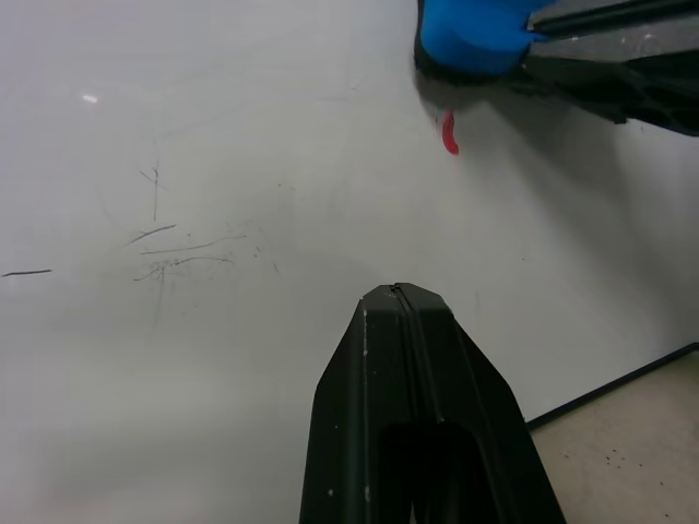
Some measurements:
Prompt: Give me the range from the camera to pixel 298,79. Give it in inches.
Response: About 4.4 in.

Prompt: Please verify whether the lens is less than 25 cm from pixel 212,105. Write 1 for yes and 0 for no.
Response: 1

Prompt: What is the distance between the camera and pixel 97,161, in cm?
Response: 9.5 cm from the camera.

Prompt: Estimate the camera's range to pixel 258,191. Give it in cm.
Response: Maybe 10.8 cm.

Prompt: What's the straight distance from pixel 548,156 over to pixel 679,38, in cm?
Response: It comes to 5.4 cm.

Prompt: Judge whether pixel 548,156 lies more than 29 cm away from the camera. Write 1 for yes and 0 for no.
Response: 0

